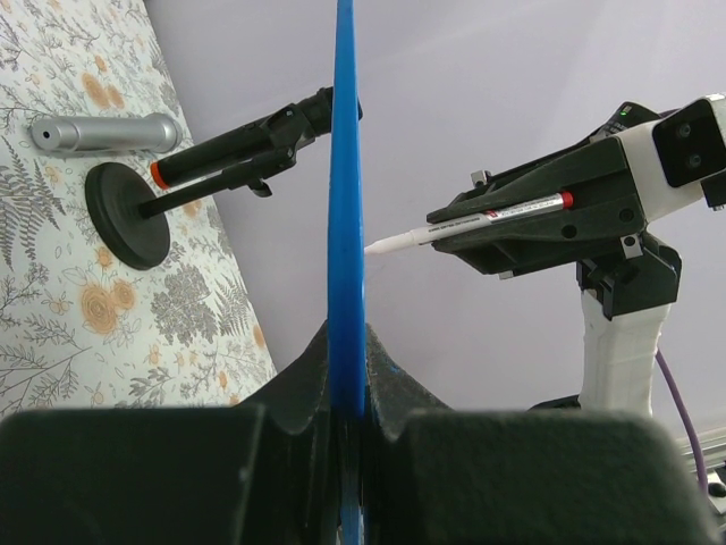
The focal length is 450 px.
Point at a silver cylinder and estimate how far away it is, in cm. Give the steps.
Position in the image: (106, 133)
Edge pixels: (105, 116), (106, 149)
Span in the image = sqrt((106 - 105)^2 + (149 - 116)^2) = 33 px
Real span: about 3.3 cm
Distance = focal length * real span / span in the image = 450 * 3.3 / 33 = 45.0 cm
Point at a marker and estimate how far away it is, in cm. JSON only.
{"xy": [477, 223], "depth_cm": 25.5}
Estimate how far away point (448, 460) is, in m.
0.032
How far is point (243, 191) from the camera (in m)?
0.777
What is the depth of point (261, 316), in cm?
79.4
